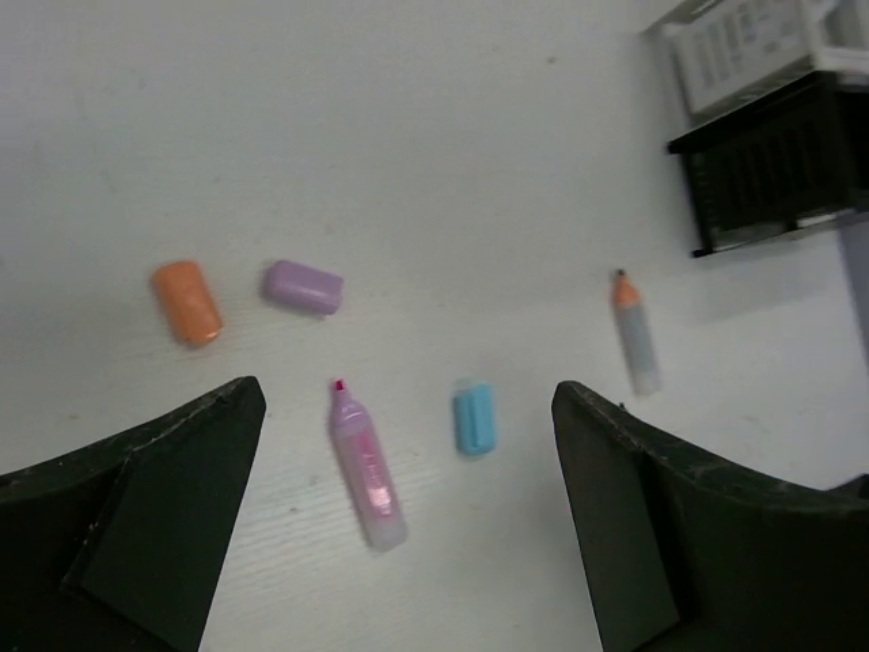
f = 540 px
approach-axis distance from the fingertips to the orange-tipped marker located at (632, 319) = 7.8 inches.
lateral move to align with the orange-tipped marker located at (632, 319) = 6.7 inches right.
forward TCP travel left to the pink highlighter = 2.3 inches.
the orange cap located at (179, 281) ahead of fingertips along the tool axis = 4.4 inches.
